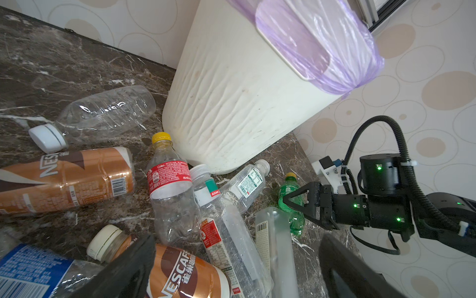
What left-right shift would put the TCP in line with the green bottle? I need it in cm.
Answer: right: 14.5
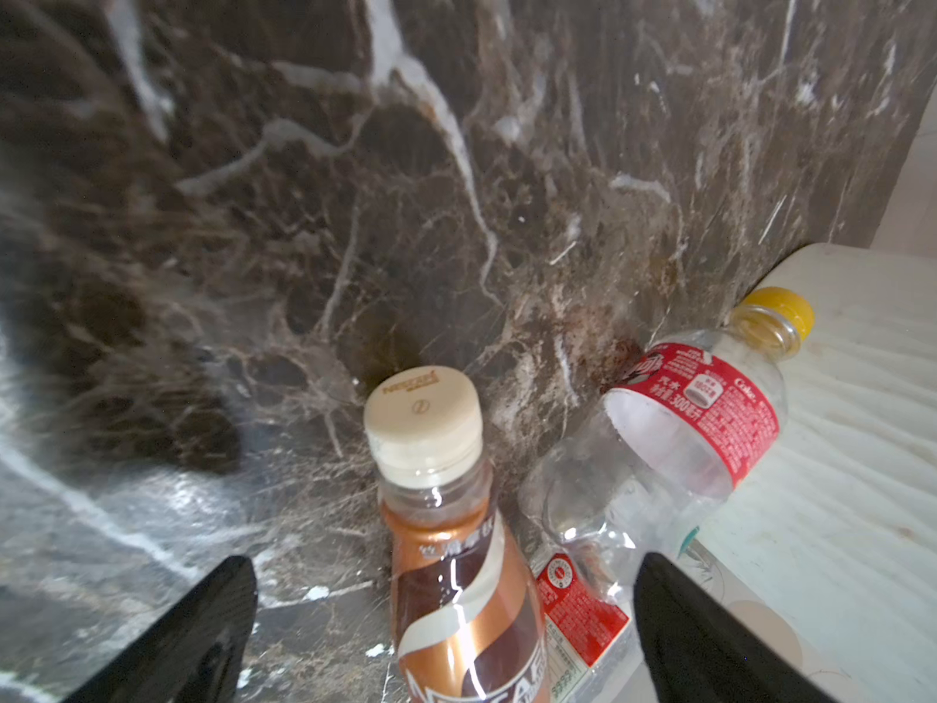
What left-right shift would put the TCP in line with the brown-orange bottle? I need it in cm.
Answer: right: 0.9
